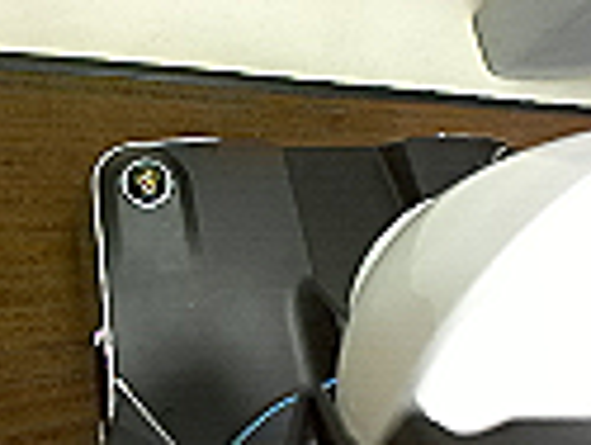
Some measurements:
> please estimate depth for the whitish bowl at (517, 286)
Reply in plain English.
It's roughly 0.110m from the lens.
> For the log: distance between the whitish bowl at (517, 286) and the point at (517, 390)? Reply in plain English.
Just about 0.025m.
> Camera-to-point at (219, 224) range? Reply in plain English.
Approximately 0.480m.
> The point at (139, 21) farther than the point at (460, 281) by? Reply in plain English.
Around 0.672m, I think.
